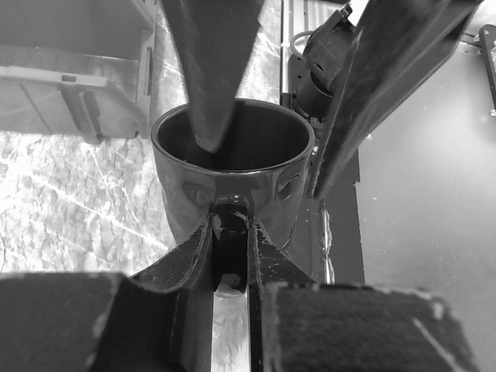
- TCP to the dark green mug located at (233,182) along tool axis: 0.8cm.
